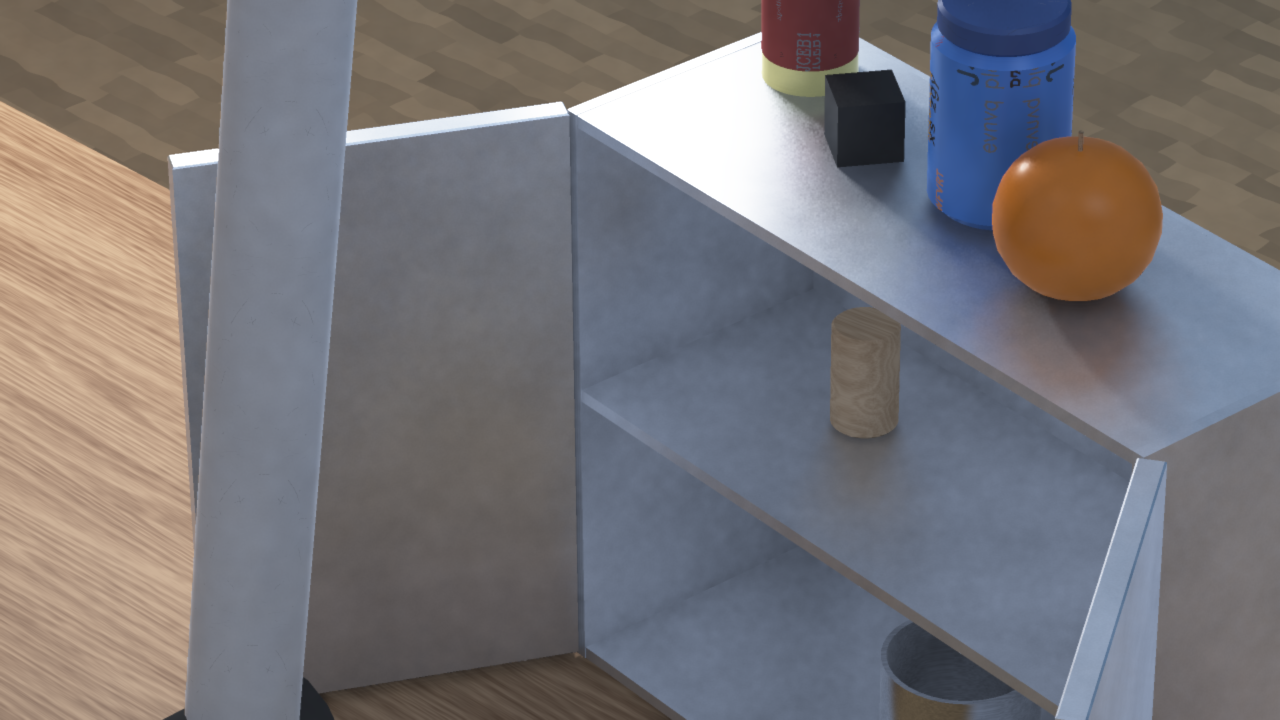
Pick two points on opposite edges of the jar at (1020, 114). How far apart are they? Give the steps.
True size: about 7.0 cm
Edge pixels: (929, 112), (1072, 116)
Size in pixels = sqrt((1072 - 929)^2 + (116 - 112)^2) = 143 px
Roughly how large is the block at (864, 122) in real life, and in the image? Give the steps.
True size: about 4.7 cm
Edge pixels: (861, 72), (868, 164)
Size in pixels = sqrt((868 - 861)^2 + (164 - 72)^2) = 92 px
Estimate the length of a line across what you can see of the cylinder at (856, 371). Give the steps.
True size: about 3.6 cm
Edge pixels: (831, 371), (899, 373)
Size in pixels = sqrt((899 - 831)^2 + (373 - 371)^2) = 68 px
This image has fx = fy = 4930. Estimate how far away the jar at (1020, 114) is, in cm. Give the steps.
Distance = focal length * true size / size in pixels = 4930 * 7.0 / 143 = 241.3 cm
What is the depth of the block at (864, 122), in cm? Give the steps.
Distance = focal length * true size / size in pixels = 4930 * 4.7 / 92 = 251.9 cm
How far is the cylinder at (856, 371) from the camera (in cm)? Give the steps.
Distance = focal length * true size / size in pixels = 4930 * 3.6 / 68 = 261.0 cm
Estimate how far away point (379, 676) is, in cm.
270.6
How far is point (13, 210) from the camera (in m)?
3.159
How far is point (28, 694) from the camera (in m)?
2.712
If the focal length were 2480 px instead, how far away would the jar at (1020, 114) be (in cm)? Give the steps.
Distance = focal length * true size / size in pixels = 2480 * 7.0 / 143 = 121.4 cm
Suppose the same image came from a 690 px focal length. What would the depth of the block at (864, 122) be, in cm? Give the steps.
Distance = focal length * true size / size in pixels = 690 * 4.7 / 92 = 35.2 cm
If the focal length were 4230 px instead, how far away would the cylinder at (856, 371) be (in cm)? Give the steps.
Distance = focal length * true size / size in pixels = 4230 * 3.6 / 68 = 223.9 cm
